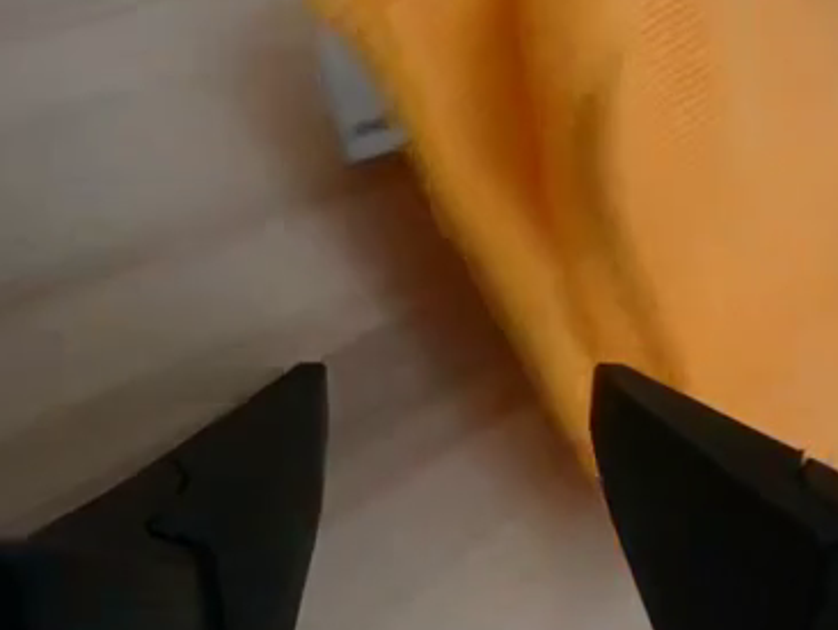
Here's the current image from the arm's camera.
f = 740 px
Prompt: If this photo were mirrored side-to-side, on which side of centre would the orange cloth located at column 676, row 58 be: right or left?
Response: Left.

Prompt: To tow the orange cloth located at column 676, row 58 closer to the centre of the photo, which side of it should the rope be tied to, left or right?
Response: Left.

